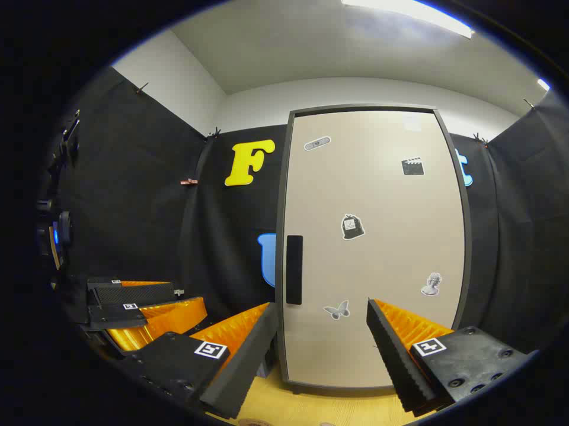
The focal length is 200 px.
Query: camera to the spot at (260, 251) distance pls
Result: approx. 88.5 cm
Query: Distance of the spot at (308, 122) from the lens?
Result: approx. 41.1 cm
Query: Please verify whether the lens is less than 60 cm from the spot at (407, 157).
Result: yes
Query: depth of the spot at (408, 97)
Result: approx. 105.7 cm
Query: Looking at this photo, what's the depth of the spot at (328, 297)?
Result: approx. 30.9 cm
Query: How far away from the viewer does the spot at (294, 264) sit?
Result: approx. 31.9 cm
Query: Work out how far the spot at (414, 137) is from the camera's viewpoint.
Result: approx. 29.4 cm
